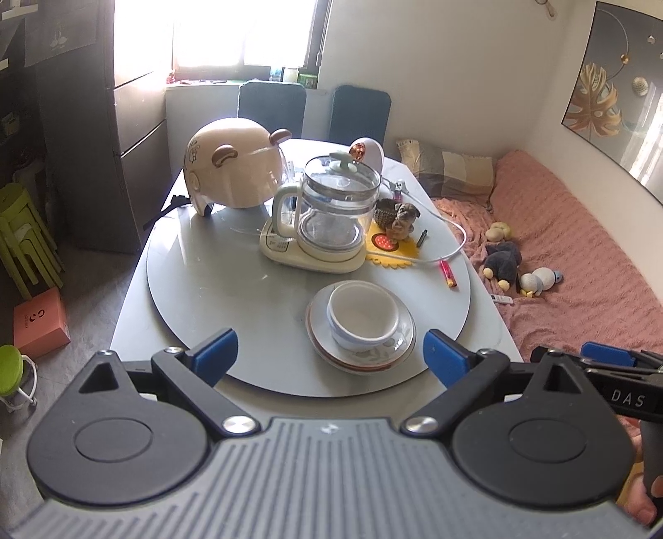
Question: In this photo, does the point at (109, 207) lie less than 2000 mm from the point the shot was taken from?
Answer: Yep.

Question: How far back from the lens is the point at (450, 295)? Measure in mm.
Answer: Around 684 mm.

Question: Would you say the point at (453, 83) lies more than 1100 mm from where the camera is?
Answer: Yep.

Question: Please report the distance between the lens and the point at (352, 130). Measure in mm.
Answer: Around 1739 mm.

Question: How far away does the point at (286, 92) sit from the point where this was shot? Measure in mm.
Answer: Around 1432 mm.

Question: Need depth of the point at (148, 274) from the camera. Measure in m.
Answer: Around 0.588 m.

